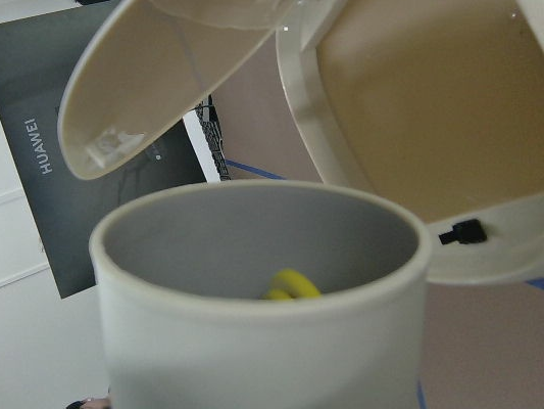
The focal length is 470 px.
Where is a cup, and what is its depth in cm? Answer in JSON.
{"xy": [187, 258], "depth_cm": 15.0}
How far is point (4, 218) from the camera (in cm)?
252.7
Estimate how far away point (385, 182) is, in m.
0.211
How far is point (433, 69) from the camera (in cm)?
18.8
